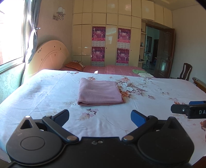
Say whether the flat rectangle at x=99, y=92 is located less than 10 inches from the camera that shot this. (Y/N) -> N
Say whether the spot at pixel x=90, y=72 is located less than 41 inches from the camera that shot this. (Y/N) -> N
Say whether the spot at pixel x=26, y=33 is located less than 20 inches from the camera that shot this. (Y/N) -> N
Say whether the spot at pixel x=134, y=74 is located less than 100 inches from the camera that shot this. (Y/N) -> Y
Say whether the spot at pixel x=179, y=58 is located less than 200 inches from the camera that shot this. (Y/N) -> Y
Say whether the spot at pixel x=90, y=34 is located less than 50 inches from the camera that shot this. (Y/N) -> N
